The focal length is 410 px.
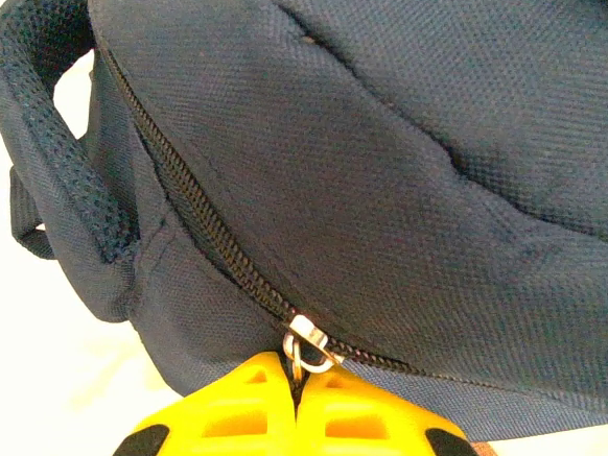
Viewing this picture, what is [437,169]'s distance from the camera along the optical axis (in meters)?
0.059

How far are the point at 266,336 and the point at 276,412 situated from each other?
2.6 cm

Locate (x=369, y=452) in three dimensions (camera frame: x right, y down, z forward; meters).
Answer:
(0.009, 0.032, 0.058)

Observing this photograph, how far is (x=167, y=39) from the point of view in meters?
0.072

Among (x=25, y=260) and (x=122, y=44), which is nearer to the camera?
(x=122, y=44)

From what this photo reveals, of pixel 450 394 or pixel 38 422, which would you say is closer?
pixel 450 394

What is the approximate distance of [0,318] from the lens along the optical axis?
0.261 meters

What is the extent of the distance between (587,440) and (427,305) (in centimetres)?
20.0

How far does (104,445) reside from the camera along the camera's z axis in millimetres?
211

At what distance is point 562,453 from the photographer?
198mm

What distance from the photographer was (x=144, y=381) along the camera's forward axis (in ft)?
0.755

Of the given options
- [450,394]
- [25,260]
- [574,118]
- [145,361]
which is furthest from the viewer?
[25,260]

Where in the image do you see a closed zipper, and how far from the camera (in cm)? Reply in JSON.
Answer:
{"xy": [196, 215], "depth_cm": 8.4}

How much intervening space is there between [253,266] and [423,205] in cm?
3.5

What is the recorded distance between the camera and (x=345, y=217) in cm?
6.6

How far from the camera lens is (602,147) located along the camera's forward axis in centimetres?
5.8

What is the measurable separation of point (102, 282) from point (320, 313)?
70mm

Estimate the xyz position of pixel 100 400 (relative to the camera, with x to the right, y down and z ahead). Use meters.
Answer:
(-0.114, 0.097, 0.225)
